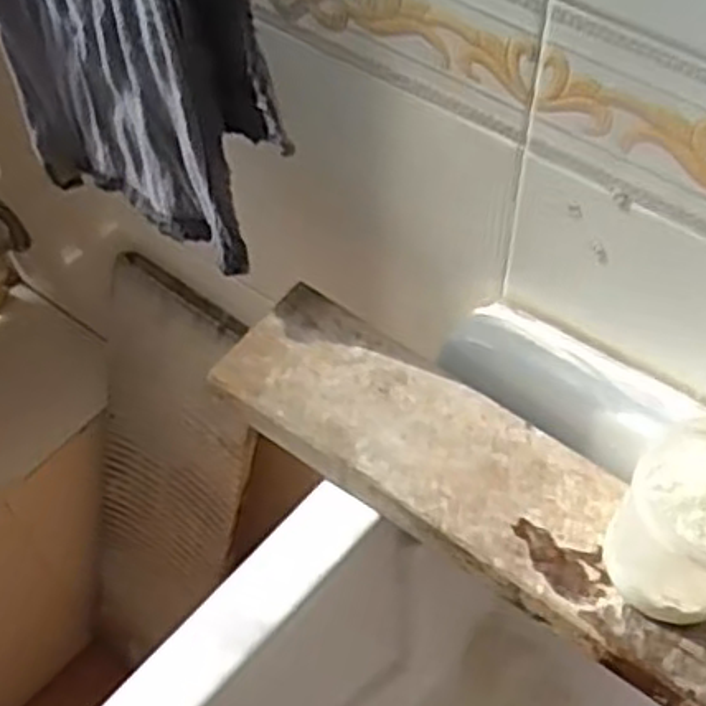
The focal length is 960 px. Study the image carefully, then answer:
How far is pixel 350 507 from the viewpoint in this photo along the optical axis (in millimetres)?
592

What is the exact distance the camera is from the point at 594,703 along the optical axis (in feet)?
2.420

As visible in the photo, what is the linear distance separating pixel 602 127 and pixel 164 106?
9.32 inches

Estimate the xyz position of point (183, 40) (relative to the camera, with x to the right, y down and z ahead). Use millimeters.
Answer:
(-85, -150, 523)

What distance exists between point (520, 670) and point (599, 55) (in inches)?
19.54

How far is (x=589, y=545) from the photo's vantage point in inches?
21.33

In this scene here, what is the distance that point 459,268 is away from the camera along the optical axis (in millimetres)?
651

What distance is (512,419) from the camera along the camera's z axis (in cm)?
59.5

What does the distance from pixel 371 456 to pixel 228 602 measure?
0.123 m

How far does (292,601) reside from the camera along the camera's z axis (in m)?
0.550

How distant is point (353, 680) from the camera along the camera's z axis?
2.137 ft

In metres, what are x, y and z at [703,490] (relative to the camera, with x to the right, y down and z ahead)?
(0.201, 0.080, 0.545)

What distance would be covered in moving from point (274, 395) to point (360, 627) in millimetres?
169

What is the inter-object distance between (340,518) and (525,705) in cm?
30.0

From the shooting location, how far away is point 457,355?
629 millimetres

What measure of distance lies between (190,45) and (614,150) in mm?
219

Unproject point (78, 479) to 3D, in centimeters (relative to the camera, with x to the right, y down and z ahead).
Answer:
(-31.6, 14.8, 109.3)

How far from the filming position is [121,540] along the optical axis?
3.814 feet
